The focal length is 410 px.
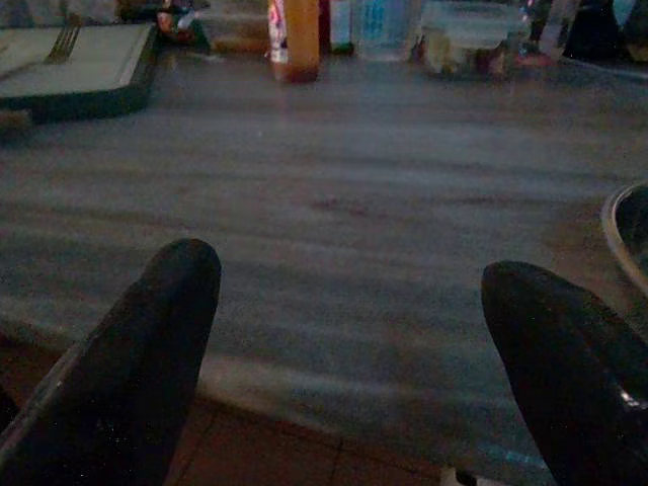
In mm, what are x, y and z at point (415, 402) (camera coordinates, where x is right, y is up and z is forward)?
(26, -47, 119)

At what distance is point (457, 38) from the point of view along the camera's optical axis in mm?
399

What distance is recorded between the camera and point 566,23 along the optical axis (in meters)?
0.429

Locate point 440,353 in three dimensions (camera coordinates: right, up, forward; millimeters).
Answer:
(37, -36, 132)

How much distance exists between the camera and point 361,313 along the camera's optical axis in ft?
0.481

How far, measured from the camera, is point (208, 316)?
89 millimetres

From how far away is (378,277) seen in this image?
0.530 feet

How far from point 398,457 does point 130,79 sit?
12.90 inches

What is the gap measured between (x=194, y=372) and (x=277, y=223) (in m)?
0.117

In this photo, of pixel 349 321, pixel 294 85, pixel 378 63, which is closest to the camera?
pixel 349 321

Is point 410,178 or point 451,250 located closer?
point 451,250

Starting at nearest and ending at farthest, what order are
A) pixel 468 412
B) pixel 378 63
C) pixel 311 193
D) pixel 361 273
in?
pixel 468 412
pixel 361 273
pixel 311 193
pixel 378 63

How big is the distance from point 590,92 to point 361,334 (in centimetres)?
34.3

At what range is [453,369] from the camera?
0.127m

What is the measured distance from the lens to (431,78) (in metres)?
0.384

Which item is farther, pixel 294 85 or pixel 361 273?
pixel 294 85

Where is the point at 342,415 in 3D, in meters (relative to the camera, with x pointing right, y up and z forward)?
(0.005, -0.050, 0.117)

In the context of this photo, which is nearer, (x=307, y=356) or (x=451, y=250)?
(x=307, y=356)

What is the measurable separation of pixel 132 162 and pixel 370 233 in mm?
154

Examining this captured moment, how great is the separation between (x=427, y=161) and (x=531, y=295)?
0.172 m

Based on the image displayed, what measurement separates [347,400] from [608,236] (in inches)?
5.34

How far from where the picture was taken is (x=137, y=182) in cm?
22.5

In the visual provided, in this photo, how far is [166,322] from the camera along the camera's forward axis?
6.9cm
